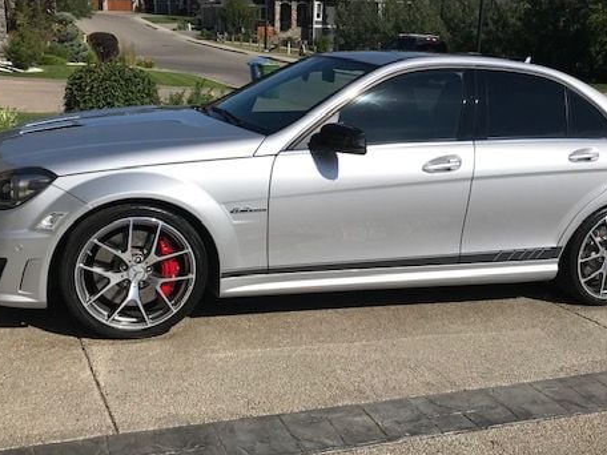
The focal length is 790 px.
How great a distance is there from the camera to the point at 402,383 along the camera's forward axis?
157 inches

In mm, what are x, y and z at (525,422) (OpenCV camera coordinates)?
(1027, 903, 3665)

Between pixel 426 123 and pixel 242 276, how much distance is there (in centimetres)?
145

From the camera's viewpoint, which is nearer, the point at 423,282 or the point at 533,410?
the point at 533,410

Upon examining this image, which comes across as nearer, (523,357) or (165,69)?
(523,357)

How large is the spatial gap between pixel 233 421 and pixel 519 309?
2372 millimetres

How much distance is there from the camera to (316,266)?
4501 millimetres

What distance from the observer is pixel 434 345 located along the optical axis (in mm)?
4484

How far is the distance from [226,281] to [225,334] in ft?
1.02

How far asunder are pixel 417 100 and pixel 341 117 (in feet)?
1.73

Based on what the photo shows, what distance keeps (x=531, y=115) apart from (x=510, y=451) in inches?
94.6

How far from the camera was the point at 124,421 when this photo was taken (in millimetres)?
3480

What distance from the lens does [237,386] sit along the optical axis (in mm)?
3861

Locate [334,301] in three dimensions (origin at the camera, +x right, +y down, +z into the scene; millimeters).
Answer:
(199, 469, 5051)

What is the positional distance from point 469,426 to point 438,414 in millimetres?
157

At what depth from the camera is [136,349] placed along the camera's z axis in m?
4.19

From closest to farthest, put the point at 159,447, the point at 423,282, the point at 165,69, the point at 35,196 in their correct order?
the point at 159,447 → the point at 35,196 → the point at 423,282 → the point at 165,69

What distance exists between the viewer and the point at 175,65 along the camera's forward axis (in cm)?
3578

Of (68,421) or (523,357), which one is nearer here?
(68,421)

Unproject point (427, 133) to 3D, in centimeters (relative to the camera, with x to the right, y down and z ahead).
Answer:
(74, -56, 473)

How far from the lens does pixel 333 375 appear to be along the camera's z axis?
13.2ft

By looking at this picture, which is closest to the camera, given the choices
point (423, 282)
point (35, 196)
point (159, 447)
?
point (159, 447)

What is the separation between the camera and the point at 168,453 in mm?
3252
